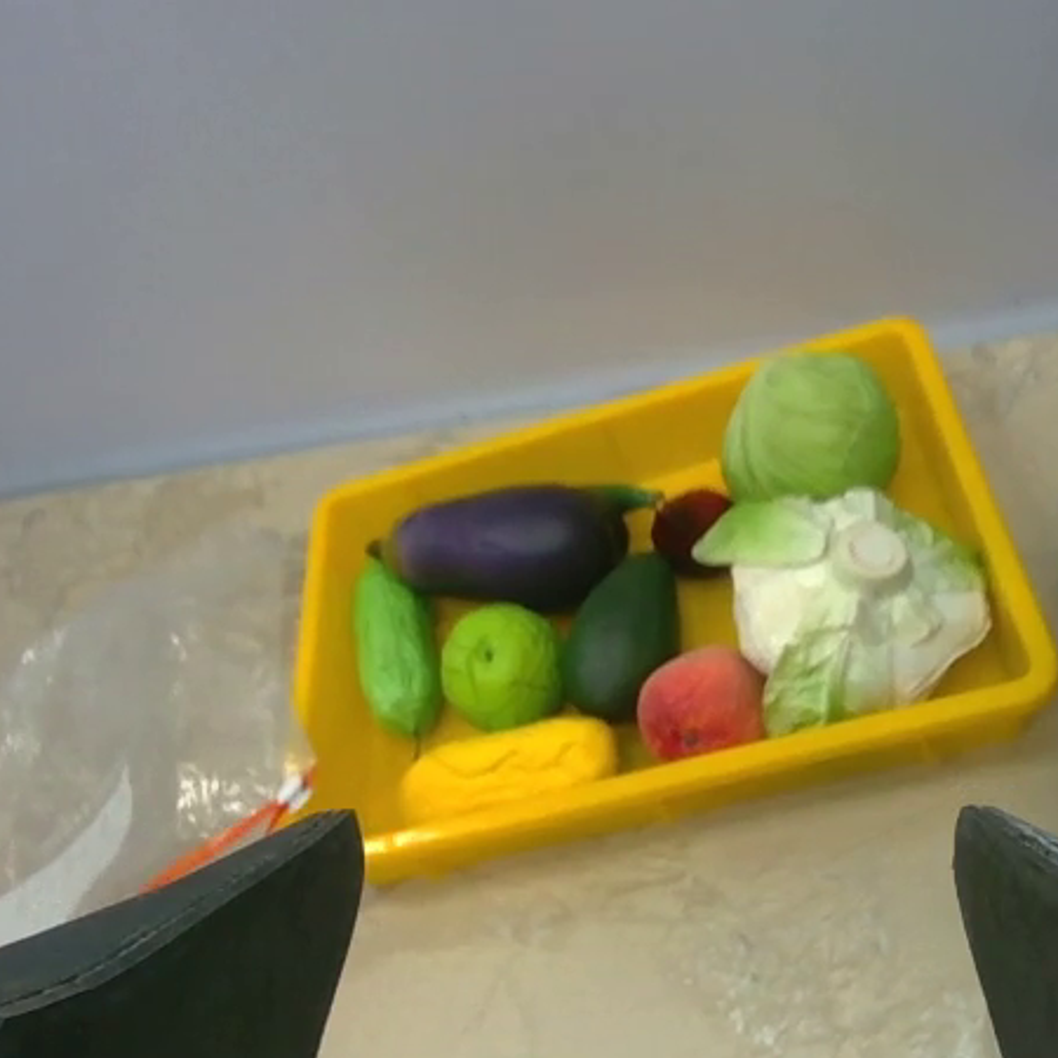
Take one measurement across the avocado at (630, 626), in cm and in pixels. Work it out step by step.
Real span ≈ 9.0 cm
Endpoints: (577, 709), (669, 566)
Span in the image = sqrt((669 - 577)^2 + (709 - 566)^2) = 170 px
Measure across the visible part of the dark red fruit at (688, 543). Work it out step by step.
Real span ≈ 4.5 cm
Endpoints: (686, 573), (692, 491)
Span in the image = sqrt((692 - 686)^2 + (573 - 491)^2) = 82 px
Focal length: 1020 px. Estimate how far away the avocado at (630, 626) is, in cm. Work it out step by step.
Depth = focal length * real span / span in the image = 1020 * 9.0 / 170 = 54.0 cm
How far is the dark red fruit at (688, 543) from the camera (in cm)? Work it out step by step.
Depth = focal length * real span / span in the image = 1020 * 4.5 / 82 = 56.0 cm
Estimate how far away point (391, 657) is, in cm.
56.0
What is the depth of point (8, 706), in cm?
66.6
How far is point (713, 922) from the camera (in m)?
0.471
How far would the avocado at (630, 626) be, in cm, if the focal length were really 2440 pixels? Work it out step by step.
Depth = focal length * real span / span in the image = 2440 * 9.0 / 170 = 129.2 cm
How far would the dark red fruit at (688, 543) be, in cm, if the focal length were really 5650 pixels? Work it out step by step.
Depth = focal length * real span / span in the image = 5650 * 4.5 / 82 = 310.1 cm
